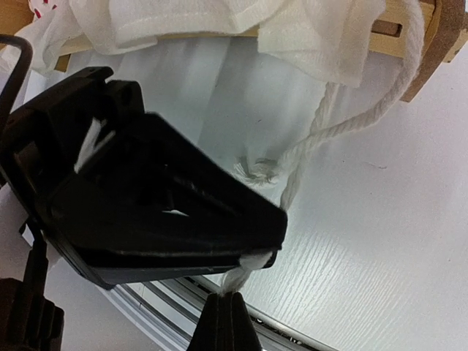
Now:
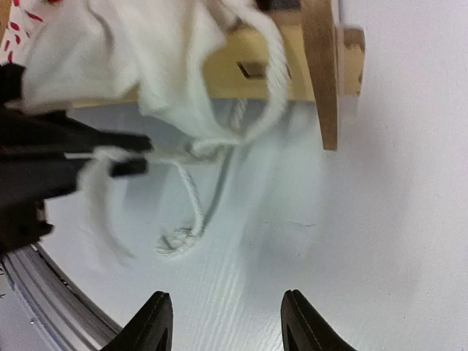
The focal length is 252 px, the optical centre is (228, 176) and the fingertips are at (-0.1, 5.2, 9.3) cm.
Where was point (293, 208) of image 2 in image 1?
[368, 150]
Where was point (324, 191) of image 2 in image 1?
[396, 137]
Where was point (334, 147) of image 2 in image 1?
[409, 99]
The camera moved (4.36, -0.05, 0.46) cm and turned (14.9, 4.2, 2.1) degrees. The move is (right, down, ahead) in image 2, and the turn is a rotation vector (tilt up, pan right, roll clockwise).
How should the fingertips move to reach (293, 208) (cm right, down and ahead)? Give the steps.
In image 1: (368, 150)
Lens distortion: too large to triangulate
Depth by eye ≈ 15.7 cm
Right of the camera ≈ 4.2 cm
Down from the camera ≈ 2.1 cm
Offset = (right, down, depth) - fingertips = (4.2, 2.1, 15.7) - (-0.1, 5.2, 9.3) = (4.3, -3.1, 6.4) cm
Would closing now pinch that exact spot? no
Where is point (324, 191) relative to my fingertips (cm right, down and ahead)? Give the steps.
In image 1: (396, 137)
Lens distortion: too large to triangulate
Depth by eye ≈ 15.1 cm
Right of the camera ≈ 6.0 cm
Down from the camera ≈ 1.0 cm
Offset = (right, down, depth) - fingertips = (6.0, 1.0, 15.1) - (-0.1, 5.2, 9.3) = (6.1, -4.2, 5.8) cm
Would closing now pinch that exact spot? no
